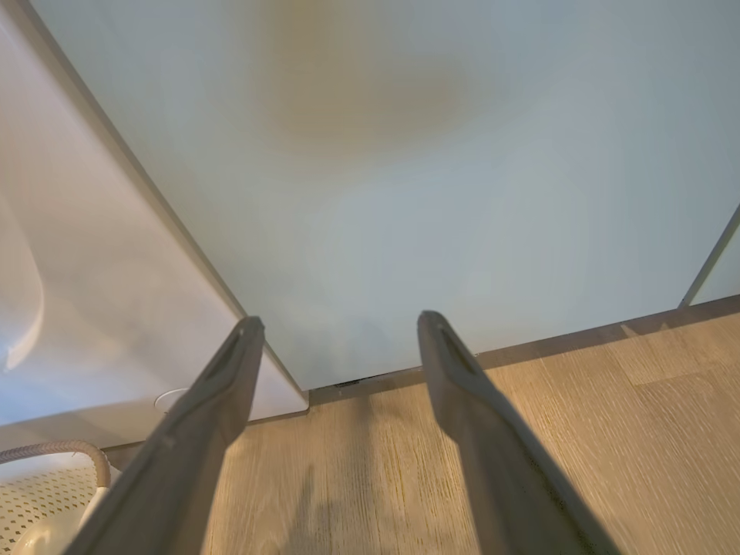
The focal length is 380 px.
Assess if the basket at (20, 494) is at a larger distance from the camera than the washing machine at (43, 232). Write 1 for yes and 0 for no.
1
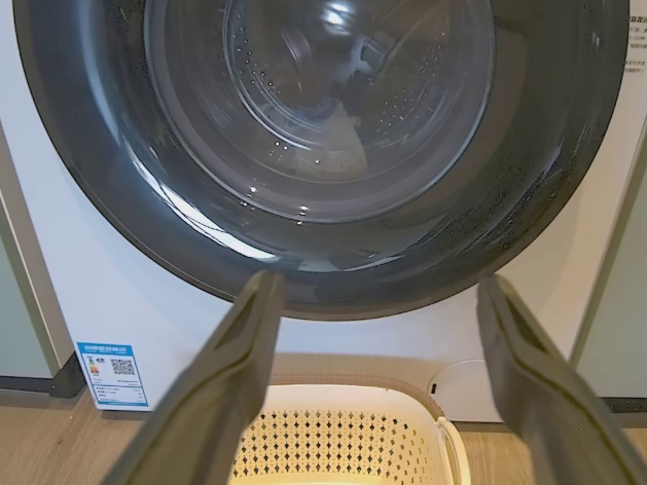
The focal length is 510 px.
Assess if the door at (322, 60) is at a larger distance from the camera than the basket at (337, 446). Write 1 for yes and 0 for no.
0
